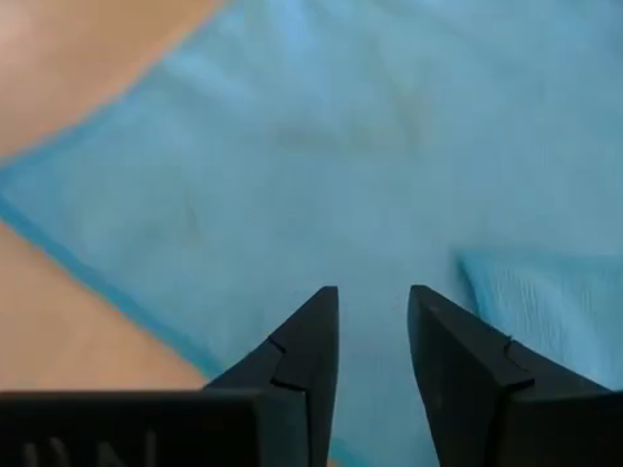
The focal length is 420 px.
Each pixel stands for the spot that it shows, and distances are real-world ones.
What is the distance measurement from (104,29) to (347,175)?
126 millimetres

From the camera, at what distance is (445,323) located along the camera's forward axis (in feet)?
0.261

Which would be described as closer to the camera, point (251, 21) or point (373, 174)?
point (373, 174)

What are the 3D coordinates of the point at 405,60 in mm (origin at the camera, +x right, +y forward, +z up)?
(44, 194, 81)

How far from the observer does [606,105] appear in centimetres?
19.0

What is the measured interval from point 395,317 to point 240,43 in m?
0.138

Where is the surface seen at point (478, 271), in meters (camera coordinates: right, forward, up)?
(0.061, 0.151, -0.014)

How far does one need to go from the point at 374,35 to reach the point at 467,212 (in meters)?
0.099

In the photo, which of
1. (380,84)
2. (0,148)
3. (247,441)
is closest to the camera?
(247,441)

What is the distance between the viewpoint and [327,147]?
0.171 meters

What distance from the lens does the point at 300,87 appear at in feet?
0.599

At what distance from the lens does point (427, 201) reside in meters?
0.163

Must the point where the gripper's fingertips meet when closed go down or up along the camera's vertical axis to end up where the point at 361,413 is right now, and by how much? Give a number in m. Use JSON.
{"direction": "down", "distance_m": 0.036}

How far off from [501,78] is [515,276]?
0.099 metres

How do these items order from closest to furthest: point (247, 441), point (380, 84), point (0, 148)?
point (247, 441)
point (0, 148)
point (380, 84)

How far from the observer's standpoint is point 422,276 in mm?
150

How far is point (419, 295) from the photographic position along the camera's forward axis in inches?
3.82

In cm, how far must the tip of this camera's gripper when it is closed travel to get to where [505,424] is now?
5.4

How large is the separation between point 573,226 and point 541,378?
126mm

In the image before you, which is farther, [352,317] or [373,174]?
[373,174]

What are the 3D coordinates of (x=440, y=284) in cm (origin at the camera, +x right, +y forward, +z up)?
(4.7, 14.9, -1.9)

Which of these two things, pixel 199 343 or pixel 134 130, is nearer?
pixel 199 343

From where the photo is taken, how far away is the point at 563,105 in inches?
7.38

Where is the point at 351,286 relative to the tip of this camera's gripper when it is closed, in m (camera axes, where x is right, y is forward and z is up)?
(-0.001, 0.039, 0.002)

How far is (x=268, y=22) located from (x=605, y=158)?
6.45 inches

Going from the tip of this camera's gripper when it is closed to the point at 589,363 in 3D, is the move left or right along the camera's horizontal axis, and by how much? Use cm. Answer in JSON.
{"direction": "right", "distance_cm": 8.2}

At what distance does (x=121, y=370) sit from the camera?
130mm
